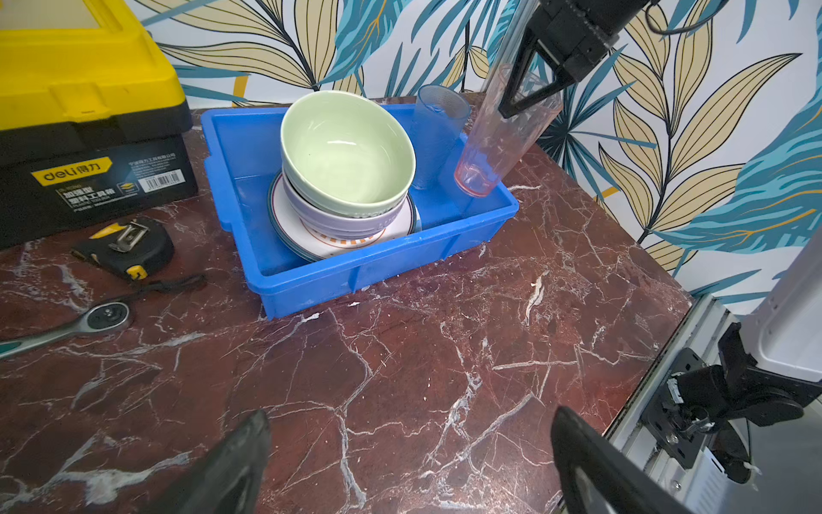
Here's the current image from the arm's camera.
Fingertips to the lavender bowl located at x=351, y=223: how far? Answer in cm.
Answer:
Around 25.3 centimeters to the lavender bowl located at x=351, y=223.
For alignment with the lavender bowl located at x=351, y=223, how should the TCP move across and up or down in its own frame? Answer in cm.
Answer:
The in-plane displacement from the gripper axis to the lavender bowl located at x=351, y=223 amounts to 6.3 centimeters to the left and 2.7 centimeters down.
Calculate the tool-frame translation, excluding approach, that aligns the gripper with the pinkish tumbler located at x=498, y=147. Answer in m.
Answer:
The sideways and vertical offset from the gripper's axis to the pinkish tumbler located at x=498, y=147 is 0.110 meters to the right and 0.042 meters up.
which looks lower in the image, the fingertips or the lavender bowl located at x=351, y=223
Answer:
In the image, the fingertips appear lower than the lavender bowl located at x=351, y=223.
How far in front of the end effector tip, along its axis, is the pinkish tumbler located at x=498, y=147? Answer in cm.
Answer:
Estimated 30.4 centimeters.
